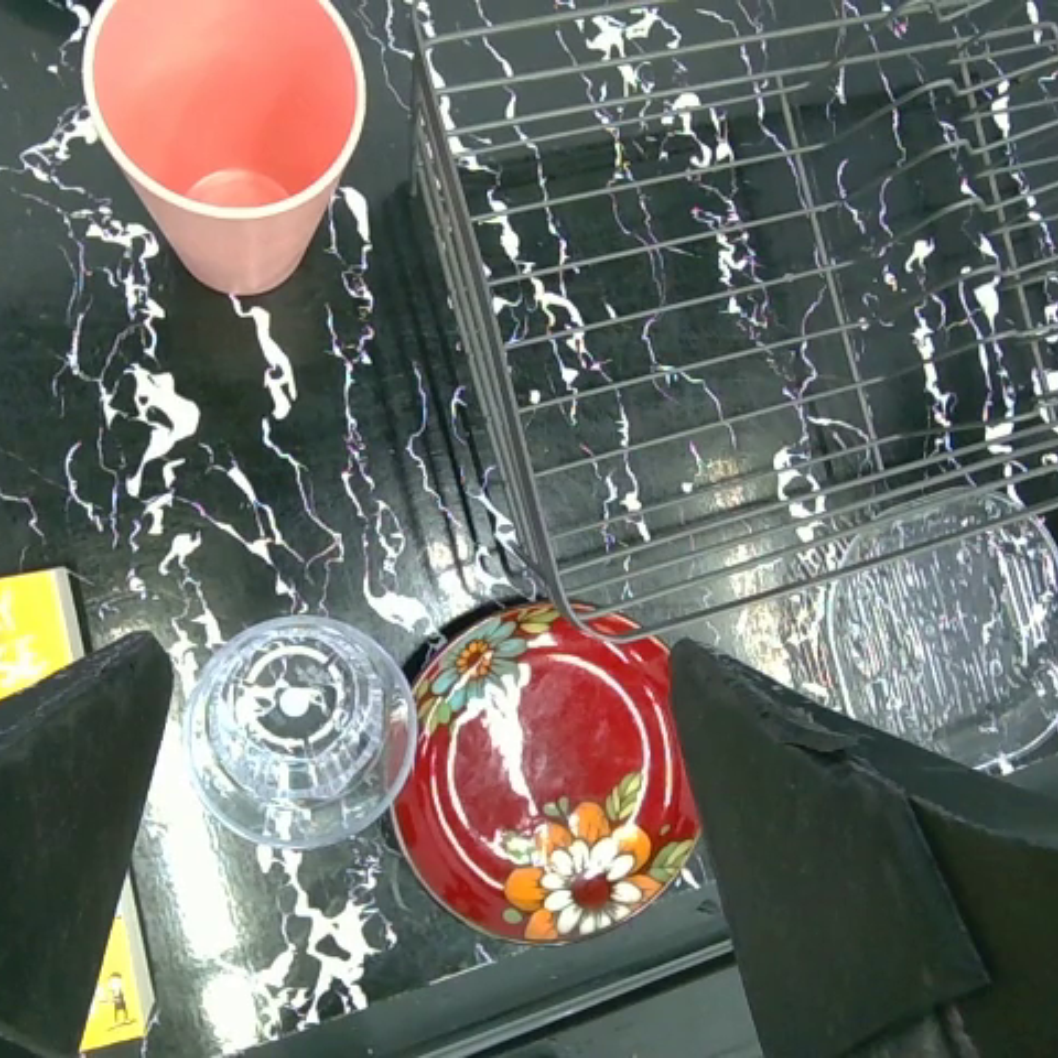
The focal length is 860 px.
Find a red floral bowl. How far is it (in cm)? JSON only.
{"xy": [545, 805], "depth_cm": 40.9}
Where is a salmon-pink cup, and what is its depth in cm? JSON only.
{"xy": [225, 104], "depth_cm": 33.7}
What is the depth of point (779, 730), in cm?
10.3
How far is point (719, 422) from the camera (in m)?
0.436
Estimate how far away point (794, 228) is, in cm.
45.0
